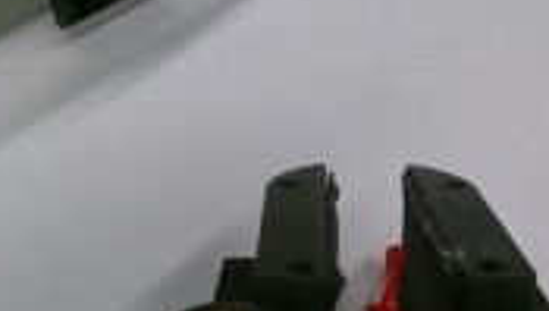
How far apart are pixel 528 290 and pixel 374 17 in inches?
3.90

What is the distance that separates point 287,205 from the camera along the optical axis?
8.7 cm

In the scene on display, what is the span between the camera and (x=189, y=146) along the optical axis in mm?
133

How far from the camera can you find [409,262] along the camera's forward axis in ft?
0.306

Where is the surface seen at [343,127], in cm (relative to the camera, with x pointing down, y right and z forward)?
(-0.6, 1.4, 14.0)

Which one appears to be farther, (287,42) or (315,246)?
(287,42)

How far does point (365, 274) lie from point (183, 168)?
3.9 cm

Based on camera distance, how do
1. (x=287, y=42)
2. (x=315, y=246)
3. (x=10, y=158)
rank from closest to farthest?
(x=315, y=246) → (x=10, y=158) → (x=287, y=42)

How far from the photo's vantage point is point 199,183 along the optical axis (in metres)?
0.128

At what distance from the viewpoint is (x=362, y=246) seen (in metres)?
0.124

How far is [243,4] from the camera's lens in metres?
0.158

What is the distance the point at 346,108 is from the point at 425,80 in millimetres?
21

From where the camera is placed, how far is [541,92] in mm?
154

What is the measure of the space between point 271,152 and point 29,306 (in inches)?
2.04

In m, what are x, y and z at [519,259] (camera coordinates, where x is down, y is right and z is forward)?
(0.012, 0.028, 0.076)

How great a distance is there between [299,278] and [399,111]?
3.11 inches

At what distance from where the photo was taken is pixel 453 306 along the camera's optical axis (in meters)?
0.074

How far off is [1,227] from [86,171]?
18 mm

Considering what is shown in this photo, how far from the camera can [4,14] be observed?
13.9cm

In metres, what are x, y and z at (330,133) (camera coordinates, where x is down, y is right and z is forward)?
(-0.004, 0.012, 0.139)

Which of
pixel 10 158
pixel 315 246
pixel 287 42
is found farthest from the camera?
pixel 287 42

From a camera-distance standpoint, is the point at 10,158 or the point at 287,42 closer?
the point at 10,158
